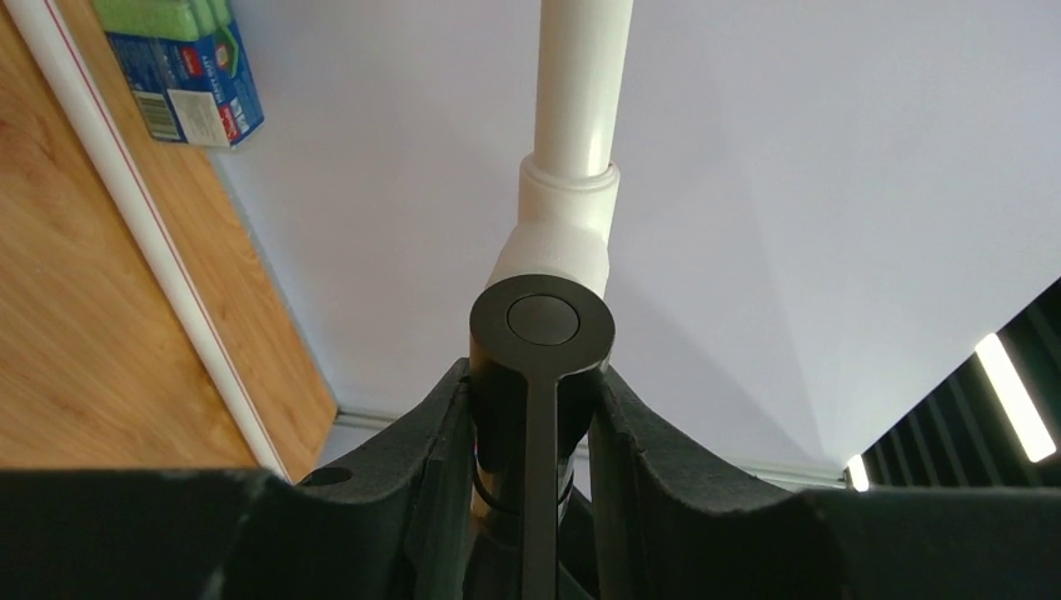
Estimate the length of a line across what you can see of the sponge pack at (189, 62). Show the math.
Actual size ≈ 9.5 cm
Edge pixels: (130, 85), (241, 44)
Apparent size = sqrt((241 - 130)^2 + (85 - 44)^2) = 118 px
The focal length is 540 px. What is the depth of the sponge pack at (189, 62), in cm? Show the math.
Depth = focal length * actual size / apparent size = 540 * 9.5 / 118 = 43.5 cm
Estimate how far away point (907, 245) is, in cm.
60.3
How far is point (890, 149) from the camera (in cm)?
51.5
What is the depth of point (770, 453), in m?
0.990
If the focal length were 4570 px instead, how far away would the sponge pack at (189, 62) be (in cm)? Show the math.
Depth = focal length * actual size / apparent size = 4570 * 9.5 / 118 = 367.9 cm
